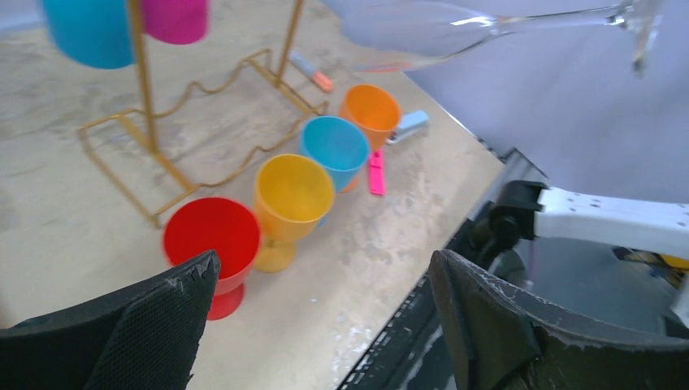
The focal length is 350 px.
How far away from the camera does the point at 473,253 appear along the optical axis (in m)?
0.607

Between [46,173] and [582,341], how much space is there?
0.578 metres

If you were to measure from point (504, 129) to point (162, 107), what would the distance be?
688mm

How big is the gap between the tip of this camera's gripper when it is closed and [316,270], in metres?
0.366

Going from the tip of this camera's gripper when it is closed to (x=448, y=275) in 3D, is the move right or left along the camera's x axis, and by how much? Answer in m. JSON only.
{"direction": "right", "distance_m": 0.047}

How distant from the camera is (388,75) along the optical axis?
787 millimetres

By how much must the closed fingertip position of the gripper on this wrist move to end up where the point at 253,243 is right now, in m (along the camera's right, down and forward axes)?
(-0.084, 0.018, 0.188)

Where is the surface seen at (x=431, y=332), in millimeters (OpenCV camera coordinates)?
(119, 196, 509)

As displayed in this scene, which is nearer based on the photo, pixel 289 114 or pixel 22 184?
pixel 22 184

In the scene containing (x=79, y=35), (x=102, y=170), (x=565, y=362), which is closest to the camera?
(x=565, y=362)

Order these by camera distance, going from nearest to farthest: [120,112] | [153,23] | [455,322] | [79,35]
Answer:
[455,322] → [79,35] → [153,23] → [120,112]

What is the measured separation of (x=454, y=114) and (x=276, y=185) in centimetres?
58.1

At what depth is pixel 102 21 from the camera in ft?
1.023

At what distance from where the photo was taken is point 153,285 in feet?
0.331

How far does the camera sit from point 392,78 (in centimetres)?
78.8

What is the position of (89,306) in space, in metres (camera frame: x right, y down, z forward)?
(-0.065, 0.027, 0.087)

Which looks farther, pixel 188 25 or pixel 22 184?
pixel 22 184

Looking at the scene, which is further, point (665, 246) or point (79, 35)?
point (665, 246)

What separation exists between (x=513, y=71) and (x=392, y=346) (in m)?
0.581

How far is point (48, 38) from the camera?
1.771 feet

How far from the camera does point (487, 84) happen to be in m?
0.751

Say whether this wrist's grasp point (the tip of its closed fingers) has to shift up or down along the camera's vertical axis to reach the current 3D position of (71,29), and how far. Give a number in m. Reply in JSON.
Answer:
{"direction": "up", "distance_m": 0.178}

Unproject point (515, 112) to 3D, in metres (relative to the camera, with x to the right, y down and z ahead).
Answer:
(0.357, -0.185, 0.746)

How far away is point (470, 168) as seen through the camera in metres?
0.725

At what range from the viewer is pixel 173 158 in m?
0.511

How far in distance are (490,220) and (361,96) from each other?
273 millimetres

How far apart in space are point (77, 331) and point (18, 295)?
435 millimetres
